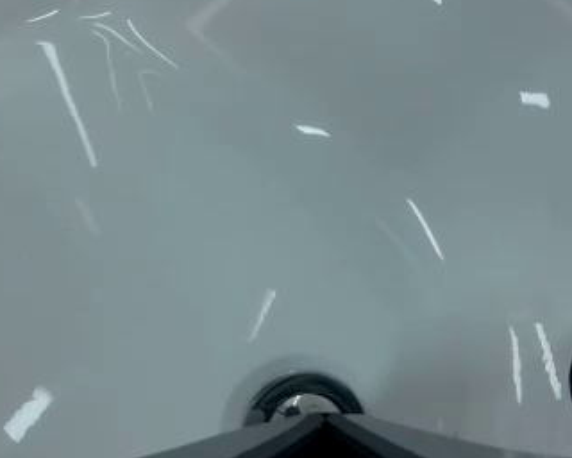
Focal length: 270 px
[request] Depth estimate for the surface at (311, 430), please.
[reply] 81 mm
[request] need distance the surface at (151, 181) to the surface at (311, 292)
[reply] 119 mm
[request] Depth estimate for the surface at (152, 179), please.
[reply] 165 mm
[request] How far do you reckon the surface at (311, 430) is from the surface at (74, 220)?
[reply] 173 mm
